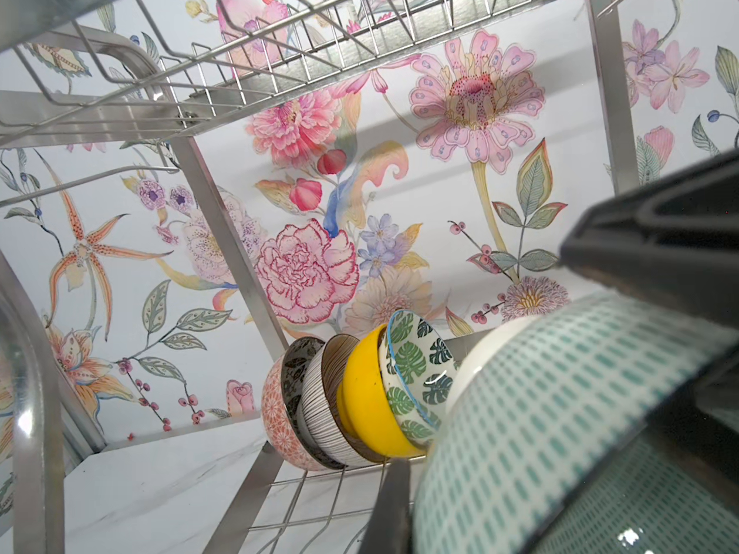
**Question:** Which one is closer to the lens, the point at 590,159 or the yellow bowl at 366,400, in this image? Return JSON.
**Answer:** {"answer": "yellow bowl at 366,400"}

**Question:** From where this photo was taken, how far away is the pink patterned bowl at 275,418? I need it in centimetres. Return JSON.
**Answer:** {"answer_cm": 33.5}

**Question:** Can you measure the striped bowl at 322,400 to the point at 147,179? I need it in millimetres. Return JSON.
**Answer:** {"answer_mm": 397}

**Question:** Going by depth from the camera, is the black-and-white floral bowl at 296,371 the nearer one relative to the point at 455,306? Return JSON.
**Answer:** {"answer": true}

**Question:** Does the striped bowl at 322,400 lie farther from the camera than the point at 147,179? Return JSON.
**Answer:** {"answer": false}

